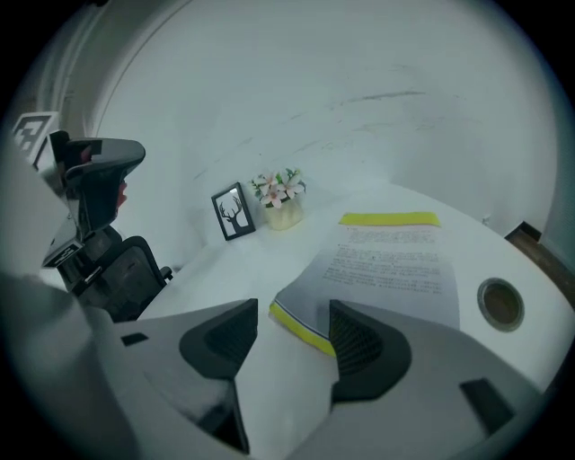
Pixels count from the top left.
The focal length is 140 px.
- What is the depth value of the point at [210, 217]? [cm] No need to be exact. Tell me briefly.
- The depth of the point at [210, 217] is 61 cm.
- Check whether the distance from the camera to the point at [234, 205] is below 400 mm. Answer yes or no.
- no
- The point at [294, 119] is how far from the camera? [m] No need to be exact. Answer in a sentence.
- Seen from the camera, the point at [294, 119] lies at a depth of 0.38 m.
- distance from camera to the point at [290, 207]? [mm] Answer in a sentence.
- The z-distance from the camera to the point at [290, 207] is 419 mm.
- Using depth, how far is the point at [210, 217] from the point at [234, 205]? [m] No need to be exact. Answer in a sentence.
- The direct distance between the point at [210, 217] and the point at [234, 205] works out to 0.18 m.
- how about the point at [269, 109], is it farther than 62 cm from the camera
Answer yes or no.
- no
